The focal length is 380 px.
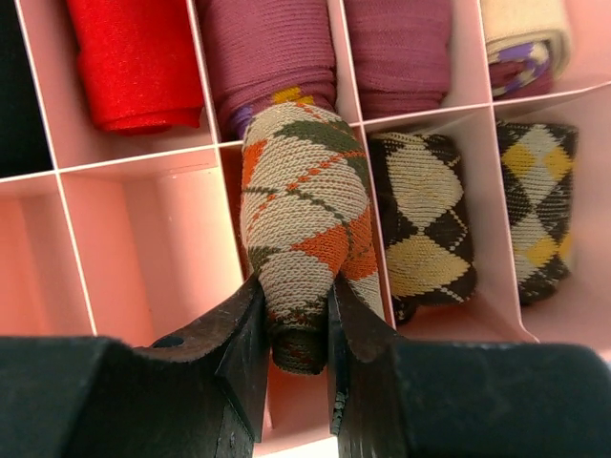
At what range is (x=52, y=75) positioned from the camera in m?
0.15

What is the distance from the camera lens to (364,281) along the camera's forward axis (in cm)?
13.2

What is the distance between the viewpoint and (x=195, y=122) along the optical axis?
0.601 ft

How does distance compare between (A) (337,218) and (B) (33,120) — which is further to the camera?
(B) (33,120)

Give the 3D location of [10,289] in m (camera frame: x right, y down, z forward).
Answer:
(-0.148, 0.031, 0.182)

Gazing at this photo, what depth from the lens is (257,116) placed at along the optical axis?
127 mm

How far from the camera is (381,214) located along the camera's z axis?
17.3 centimetres

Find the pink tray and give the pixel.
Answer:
(125, 158)

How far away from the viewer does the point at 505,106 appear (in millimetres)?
168

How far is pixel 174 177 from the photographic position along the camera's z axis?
0.20 meters

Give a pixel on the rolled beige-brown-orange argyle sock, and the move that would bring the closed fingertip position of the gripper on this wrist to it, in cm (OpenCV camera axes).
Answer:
(305,211), offset (0.3, -2.3, -3.8)

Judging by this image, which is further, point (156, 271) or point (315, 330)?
point (156, 271)

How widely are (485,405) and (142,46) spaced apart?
0.18m

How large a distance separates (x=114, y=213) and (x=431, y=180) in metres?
0.15

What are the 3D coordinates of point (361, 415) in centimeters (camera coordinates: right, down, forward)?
(0.7, 2.9, 5.6)

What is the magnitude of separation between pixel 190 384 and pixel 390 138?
0.15 metres

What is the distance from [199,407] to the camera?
58 mm

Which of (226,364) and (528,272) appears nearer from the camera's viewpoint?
(226,364)

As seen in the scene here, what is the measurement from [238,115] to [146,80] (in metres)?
0.04
